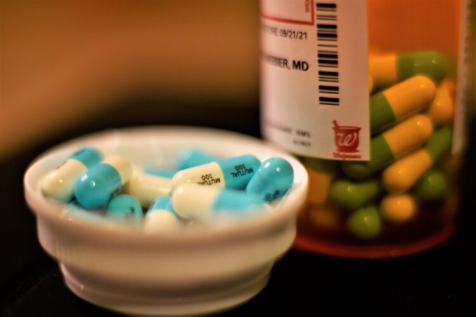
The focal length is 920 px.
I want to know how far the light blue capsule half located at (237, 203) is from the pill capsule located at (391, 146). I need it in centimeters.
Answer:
3.4 cm
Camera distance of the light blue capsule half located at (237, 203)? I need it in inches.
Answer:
6.0 in
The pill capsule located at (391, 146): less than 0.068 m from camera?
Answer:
no
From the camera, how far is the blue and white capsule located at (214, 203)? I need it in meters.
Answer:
0.154 m
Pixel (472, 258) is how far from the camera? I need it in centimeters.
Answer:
17.6 cm
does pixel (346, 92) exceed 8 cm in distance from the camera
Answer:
yes
